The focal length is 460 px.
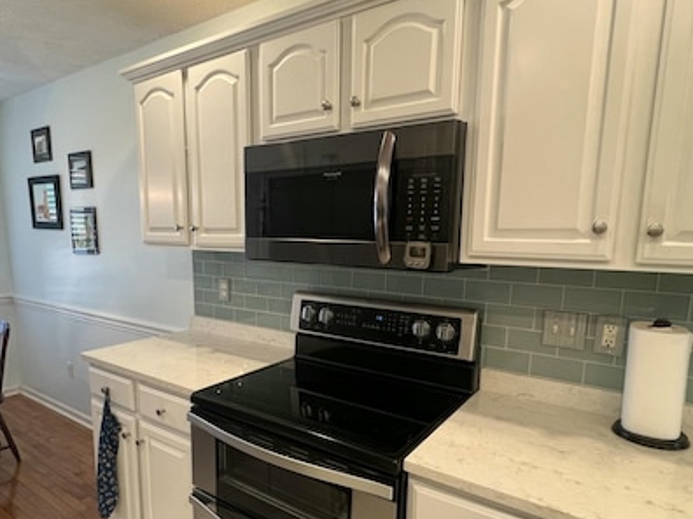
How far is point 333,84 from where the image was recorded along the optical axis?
1.60 m

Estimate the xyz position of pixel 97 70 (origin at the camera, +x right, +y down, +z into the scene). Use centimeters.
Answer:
(-162, -121, 291)

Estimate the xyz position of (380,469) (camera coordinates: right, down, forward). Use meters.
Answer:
(0.08, 0.54, 1.16)

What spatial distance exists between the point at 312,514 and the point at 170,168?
5.11 ft

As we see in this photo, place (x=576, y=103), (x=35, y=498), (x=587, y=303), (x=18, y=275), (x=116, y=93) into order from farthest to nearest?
(x=18, y=275), (x=116, y=93), (x=35, y=498), (x=587, y=303), (x=576, y=103)

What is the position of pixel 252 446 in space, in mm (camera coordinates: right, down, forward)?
(-293, 577, 1349)

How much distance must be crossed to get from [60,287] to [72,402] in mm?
927

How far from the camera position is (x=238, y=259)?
90.6 inches

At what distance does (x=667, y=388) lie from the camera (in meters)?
1.27

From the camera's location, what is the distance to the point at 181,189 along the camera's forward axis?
2030 millimetres

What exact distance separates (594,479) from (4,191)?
4.62 meters

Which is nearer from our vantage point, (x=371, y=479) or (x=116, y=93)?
(x=371, y=479)

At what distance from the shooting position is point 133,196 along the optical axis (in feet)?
9.16

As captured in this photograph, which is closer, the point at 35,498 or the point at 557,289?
the point at 557,289

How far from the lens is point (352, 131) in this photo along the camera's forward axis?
1575 mm

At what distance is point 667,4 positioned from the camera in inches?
45.8

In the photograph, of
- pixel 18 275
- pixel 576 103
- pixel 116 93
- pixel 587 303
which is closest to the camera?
pixel 576 103

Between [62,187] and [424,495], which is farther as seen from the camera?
[62,187]

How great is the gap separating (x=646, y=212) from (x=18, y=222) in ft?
14.2

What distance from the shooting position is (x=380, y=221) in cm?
138

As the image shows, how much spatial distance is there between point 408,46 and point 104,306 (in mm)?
2677

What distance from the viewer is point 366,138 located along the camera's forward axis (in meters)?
1.48

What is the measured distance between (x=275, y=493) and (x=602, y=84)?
1433 mm
